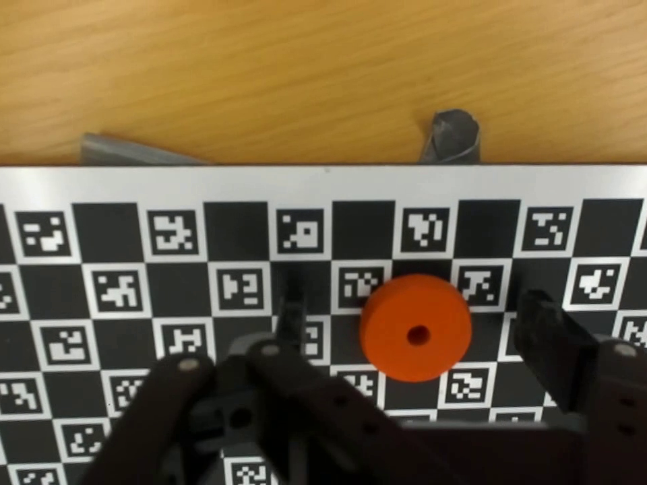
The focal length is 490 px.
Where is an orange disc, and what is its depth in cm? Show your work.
Position in the image: (414, 327)
Endpoints: (360, 328), (471, 328)
Span in pixels = 471 - 360 = 111 px
Real span: about 3.6 cm
Distance = focal length * real span / span in pixels = 490 * 3.6 / 111 = 15.9 cm
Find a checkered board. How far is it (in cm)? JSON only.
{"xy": [75, 271], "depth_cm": 16.0}
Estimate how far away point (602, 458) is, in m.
0.08
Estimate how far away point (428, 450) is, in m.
0.08
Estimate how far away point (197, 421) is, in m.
0.10
